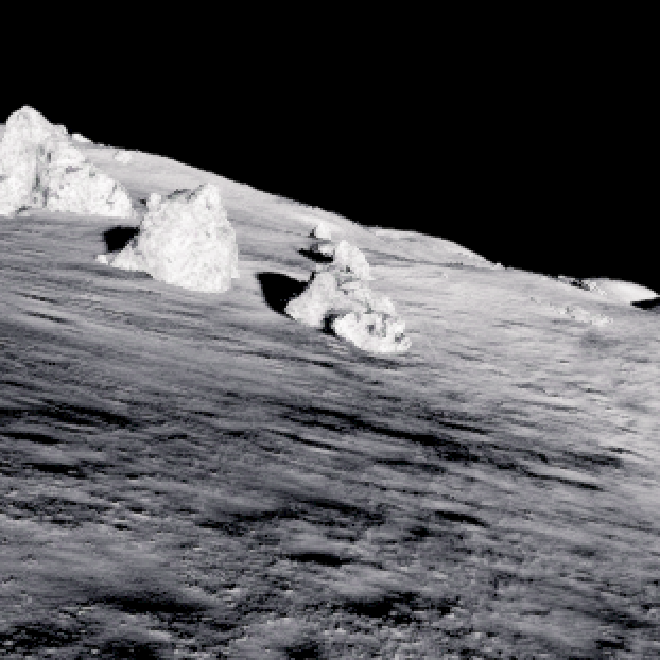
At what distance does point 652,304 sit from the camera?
7678 cm

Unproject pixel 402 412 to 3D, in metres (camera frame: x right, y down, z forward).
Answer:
(2.04, 2.26, 18.55)

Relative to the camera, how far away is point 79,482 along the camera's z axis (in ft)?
26.6

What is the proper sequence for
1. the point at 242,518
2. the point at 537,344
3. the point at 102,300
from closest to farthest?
the point at 242,518, the point at 102,300, the point at 537,344

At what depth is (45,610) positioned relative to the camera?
17.6ft

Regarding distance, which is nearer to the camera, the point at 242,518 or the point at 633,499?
the point at 242,518

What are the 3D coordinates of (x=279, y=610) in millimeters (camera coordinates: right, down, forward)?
(-434, 2545, 6310)

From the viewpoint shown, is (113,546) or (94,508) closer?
(113,546)

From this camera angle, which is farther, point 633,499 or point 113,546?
point 633,499

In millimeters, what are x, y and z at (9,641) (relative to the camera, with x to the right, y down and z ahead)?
(-2137, 2104, 4858)

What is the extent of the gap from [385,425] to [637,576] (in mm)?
7236

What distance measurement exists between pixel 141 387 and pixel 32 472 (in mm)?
5699

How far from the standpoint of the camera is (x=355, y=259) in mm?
43067

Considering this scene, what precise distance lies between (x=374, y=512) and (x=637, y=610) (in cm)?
373

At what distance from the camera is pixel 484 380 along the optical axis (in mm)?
27767

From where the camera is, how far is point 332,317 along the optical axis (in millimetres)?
27339

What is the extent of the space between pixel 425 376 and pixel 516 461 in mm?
8807

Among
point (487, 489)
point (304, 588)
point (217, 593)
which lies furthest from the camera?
point (487, 489)

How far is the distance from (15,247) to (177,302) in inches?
350

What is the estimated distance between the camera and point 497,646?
6731mm

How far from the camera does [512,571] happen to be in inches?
352

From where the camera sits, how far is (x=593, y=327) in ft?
146

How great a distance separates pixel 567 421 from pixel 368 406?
10642mm
